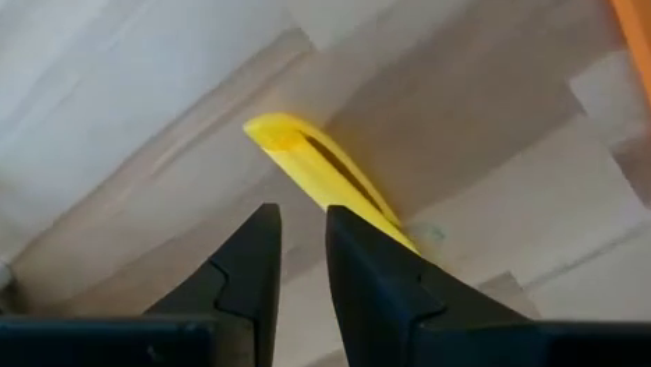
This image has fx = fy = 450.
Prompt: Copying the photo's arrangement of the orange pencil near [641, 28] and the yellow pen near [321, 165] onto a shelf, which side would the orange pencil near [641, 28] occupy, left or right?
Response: right

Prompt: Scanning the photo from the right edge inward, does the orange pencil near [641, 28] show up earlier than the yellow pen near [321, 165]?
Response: yes

